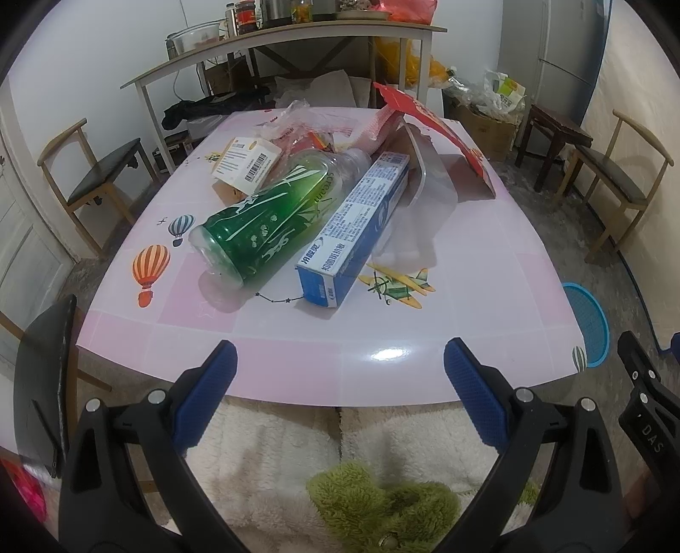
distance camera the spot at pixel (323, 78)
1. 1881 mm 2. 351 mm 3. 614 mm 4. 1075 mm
4.
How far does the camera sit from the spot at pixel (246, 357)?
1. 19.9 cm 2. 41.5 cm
1.
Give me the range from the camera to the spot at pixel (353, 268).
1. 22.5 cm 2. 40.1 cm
1.
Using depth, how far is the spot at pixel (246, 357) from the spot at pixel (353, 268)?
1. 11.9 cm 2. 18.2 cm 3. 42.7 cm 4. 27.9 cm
1.
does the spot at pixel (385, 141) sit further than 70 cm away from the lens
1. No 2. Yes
1.
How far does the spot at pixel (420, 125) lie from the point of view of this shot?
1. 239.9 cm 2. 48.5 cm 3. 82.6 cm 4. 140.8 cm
2.
